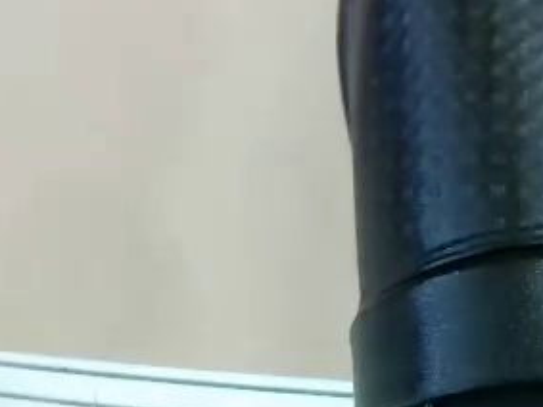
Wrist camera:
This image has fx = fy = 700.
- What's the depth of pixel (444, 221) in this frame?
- Looks like 0.112 meters.
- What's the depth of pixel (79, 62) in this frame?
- Looks like 0.359 meters.
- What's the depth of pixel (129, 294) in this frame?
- Looks like 0.383 meters.
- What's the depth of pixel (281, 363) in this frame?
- Looks like 0.378 meters.
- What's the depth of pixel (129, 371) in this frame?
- Looks like 0.549 meters.
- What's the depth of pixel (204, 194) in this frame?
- Looks like 0.364 meters.
